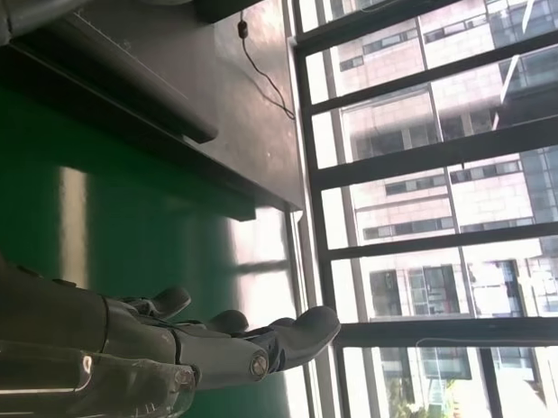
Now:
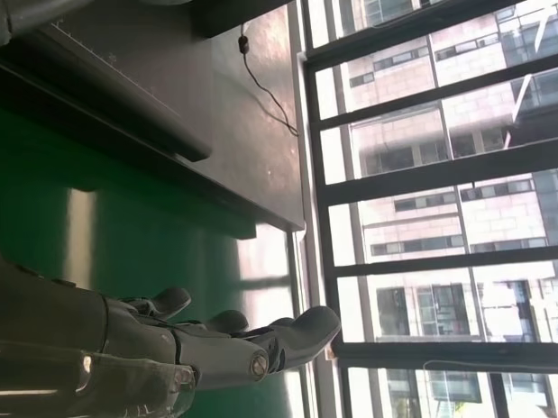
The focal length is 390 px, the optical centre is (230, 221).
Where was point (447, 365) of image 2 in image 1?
[439, 342]
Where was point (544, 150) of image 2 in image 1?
[531, 131]
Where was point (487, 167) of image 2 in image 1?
[476, 148]
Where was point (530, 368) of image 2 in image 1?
[518, 341]
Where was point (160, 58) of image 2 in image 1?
[168, 42]
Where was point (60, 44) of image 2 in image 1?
[78, 29]
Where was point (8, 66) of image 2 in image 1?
[28, 51]
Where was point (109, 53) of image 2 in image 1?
[122, 38]
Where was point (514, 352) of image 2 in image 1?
[502, 327]
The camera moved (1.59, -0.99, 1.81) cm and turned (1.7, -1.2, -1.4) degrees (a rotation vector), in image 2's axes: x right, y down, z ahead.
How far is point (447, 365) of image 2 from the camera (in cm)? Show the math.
Same point in image 1: (439, 342)
Lens distortion: small
With the camera's turn undone = (439, 342) rotated by (-1.7, 1.2, 1.4) degrees = (449, 362)
Shift in y = 362 - 365 = -3 px, too small to triangulate
Depth by eye: about 197.7 cm
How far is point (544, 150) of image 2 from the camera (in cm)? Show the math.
Same point in image 1: (531, 131)
Lens distortion: small
With the camera's turn undone = (531, 131) rotated by (-1.7, 1.2, 1.4) degrees = (544, 149)
Shift in y = 149 - 150 = -1 px, too small to triangulate
Depth by eye: about 212.5 cm
